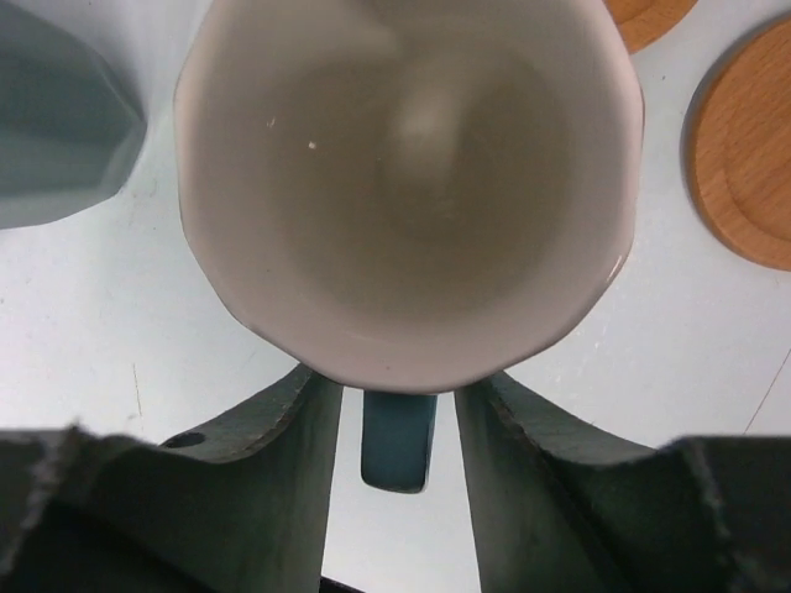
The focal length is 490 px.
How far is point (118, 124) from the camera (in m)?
0.18
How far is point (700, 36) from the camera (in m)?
0.17
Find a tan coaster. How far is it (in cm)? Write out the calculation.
Pixel: (739, 130)
Edge pixels: (739, 51), (739, 253)
Size in the image = 253 - 51 = 202 px
Physical size ~ 6.9 cm
Distance = focal length * physical size / size in the image = 490 * 6.9 / 202 = 16.7 cm
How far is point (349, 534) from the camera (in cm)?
22.8
